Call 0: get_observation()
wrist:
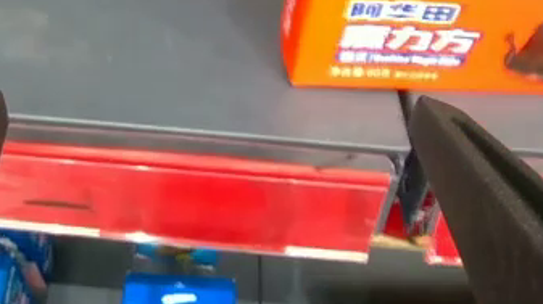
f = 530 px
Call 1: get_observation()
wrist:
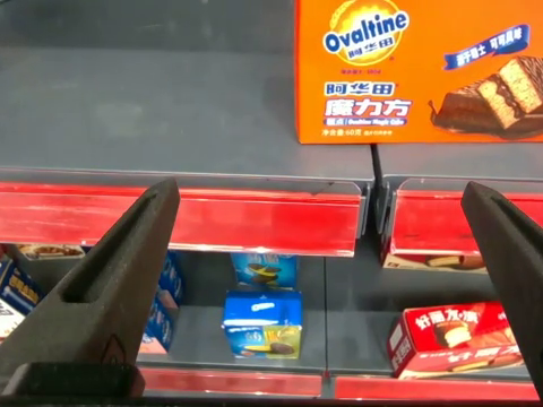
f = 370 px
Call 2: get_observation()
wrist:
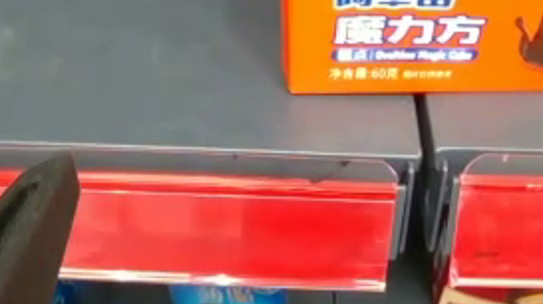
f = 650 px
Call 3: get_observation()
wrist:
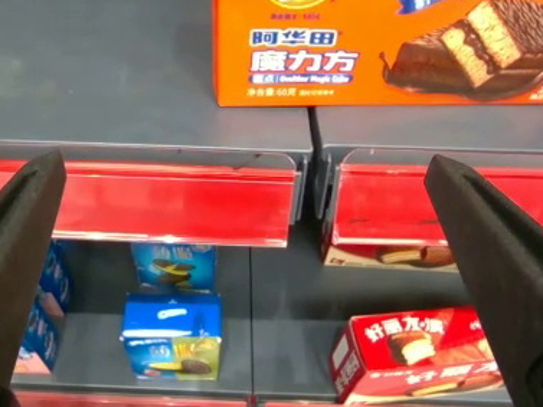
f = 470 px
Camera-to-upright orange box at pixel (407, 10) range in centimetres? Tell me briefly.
Its depth is about 19.9 centimeters.
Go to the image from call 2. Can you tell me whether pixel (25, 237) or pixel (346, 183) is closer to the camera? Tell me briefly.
Pixel (25, 237) sits closer.
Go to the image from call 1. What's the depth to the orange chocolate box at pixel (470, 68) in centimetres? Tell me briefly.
Close to 18.4 centimeters.
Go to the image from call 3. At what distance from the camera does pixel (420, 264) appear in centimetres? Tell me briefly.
It's about 65.7 centimeters away.
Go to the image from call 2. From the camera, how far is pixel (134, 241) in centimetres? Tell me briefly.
About 22.1 centimeters.
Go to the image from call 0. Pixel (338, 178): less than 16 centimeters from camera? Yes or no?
No
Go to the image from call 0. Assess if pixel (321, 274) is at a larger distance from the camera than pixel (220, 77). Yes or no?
Yes
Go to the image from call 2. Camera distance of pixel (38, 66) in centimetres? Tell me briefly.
Roughly 24.6 centimeters from the viewpoint.
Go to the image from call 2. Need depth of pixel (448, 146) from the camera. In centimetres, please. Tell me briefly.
Close to 21.6 centimeters.
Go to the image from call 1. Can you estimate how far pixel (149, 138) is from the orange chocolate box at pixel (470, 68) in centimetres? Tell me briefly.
They're about 19.1 centimeters apart.
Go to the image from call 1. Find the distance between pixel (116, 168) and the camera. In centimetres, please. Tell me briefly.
It's 22.5 centimeters away.
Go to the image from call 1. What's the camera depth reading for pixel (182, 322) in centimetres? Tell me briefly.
It's roughly 58.8 centimeters from the lens.
